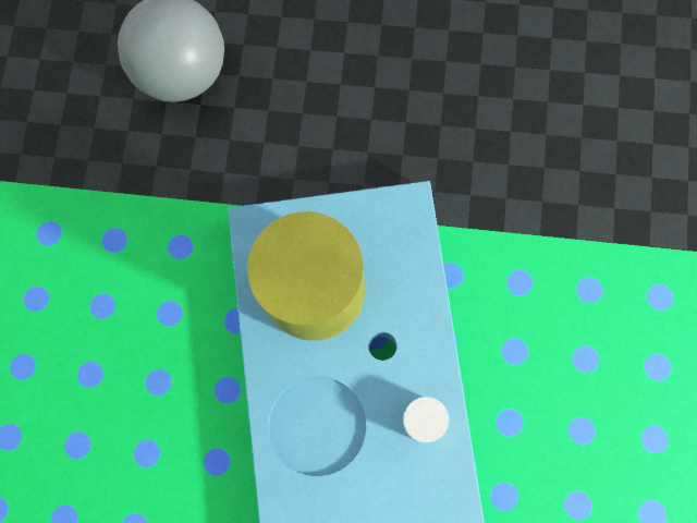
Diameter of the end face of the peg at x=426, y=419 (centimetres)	2.1 centimetres
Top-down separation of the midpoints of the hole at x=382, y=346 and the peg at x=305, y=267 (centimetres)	4.6 centimetres
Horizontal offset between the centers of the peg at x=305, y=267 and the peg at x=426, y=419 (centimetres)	8.7 centimetres
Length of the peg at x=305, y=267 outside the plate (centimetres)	5.5 centimetres
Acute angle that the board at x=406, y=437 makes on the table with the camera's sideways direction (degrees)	83 deg
